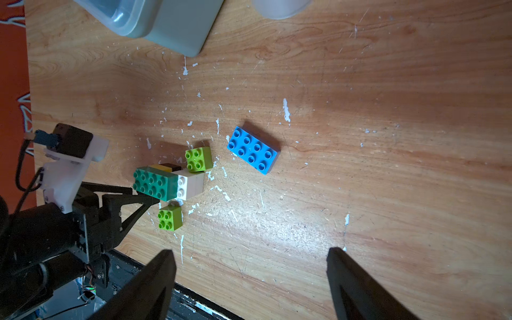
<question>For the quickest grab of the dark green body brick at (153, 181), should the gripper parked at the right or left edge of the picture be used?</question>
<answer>left</answer>
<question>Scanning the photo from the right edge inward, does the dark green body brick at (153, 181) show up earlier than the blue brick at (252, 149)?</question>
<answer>no</answer>
